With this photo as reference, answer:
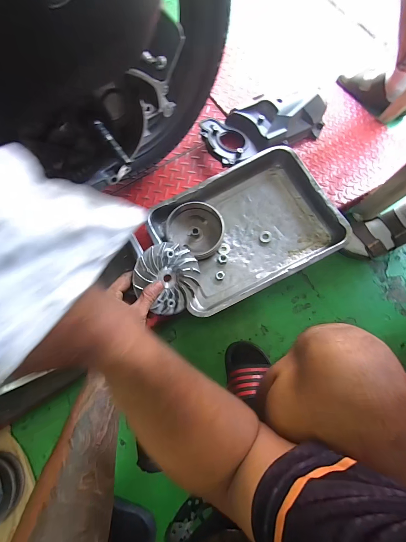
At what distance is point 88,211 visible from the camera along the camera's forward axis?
0.136m

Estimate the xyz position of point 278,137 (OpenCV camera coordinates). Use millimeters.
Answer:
(196, -345, 655)

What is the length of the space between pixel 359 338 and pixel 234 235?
400 millimetres

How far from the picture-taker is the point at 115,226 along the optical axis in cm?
14.0

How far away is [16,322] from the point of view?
0.338 ft

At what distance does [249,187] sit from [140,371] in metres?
0.560

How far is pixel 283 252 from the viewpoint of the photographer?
0.585 meters

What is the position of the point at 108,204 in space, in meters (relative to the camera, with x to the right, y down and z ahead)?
(-0.054, -0.038, 0.146)

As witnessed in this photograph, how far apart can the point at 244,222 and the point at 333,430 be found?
47.2 cm

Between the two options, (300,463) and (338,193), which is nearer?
(300,463)

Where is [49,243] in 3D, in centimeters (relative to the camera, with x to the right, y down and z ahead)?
(-6.8, -1.2, 11.2)

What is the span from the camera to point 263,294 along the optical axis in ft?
2.341

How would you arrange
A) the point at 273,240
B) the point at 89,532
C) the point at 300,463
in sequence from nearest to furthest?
the point at 300,463 < the point at 89,532 < the point at 273,240

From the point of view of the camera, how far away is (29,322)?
10.6cm

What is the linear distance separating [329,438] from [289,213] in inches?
19.16

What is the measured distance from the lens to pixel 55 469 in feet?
0.881

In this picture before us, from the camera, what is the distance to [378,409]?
0.711 ft

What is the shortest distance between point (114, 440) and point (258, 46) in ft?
4.201

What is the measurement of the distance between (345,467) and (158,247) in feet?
1.106

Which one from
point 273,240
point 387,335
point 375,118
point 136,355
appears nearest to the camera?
point 136,355

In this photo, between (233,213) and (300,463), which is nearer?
(300,463)

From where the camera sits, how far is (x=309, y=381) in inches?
10.00

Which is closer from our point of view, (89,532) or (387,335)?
(89,532)
